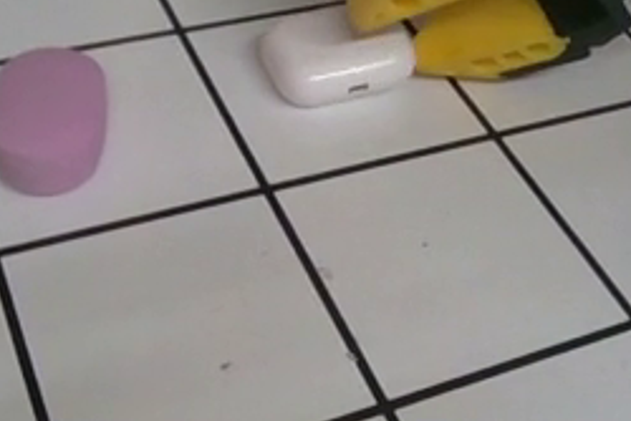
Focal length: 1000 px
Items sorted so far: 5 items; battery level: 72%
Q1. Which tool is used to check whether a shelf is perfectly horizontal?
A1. A spirit level

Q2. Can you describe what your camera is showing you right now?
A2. I'm looking down at a white surface marked with a grid of black lines. There is a smooth pinkish-purple object on the left, and a glossy white case near the top beside yellow and black gripper parts. A few small dark specks are scattered on the surface.

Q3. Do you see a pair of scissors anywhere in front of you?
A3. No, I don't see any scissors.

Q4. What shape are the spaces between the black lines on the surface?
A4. Roughly square

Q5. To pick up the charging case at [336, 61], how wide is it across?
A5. 3.6cm

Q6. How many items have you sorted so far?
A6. I have sorted 5 items so far.

